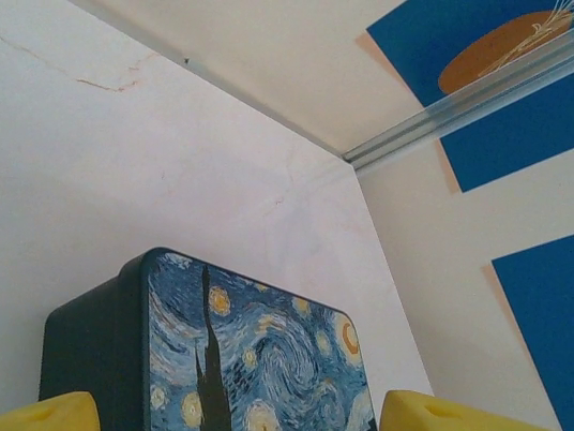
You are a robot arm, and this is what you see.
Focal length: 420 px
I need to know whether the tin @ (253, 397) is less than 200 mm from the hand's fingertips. Yes
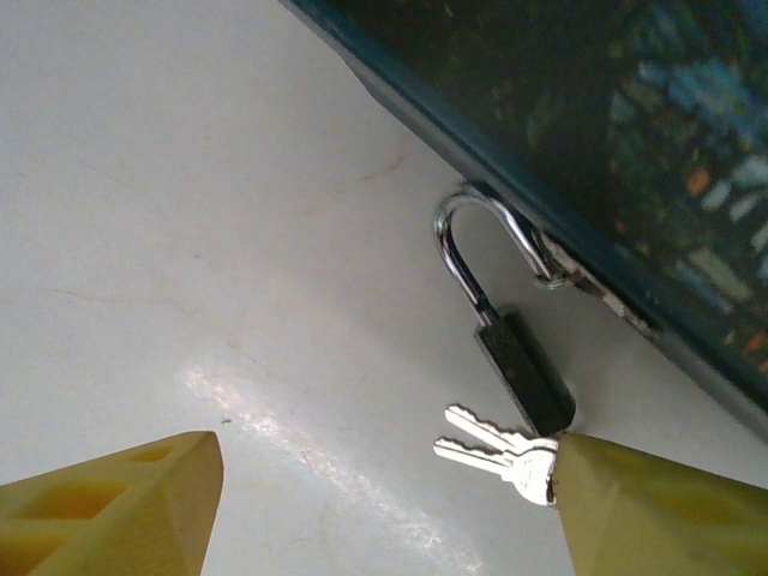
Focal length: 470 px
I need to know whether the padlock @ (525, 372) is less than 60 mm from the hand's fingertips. Yes
